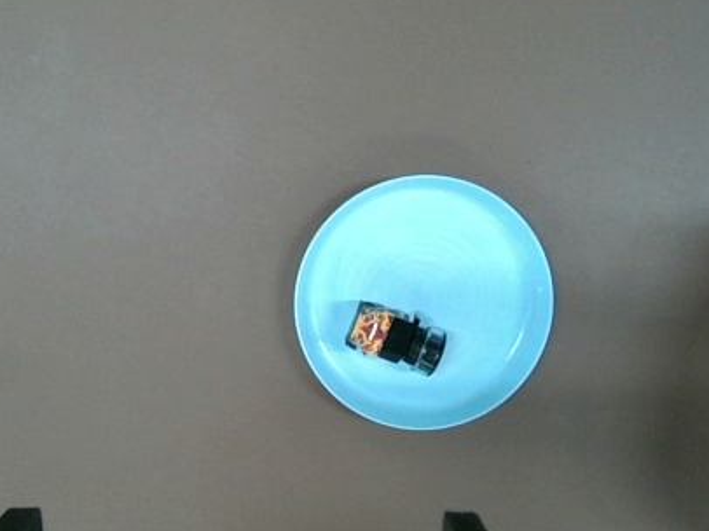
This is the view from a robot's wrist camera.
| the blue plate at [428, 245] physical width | 7.3 inches |
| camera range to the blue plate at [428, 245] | 19.6 inches |
